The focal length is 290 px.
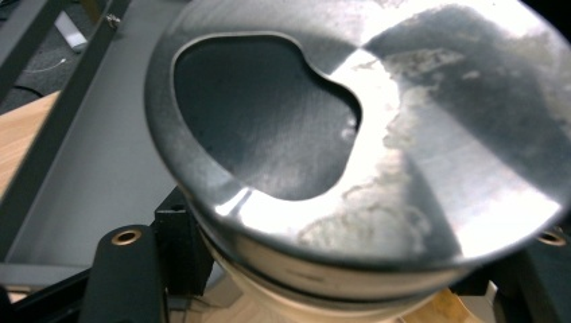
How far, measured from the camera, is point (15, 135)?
33.5 cm

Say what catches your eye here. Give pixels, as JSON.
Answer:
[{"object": "shiny metal lid", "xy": [364, 135]}]
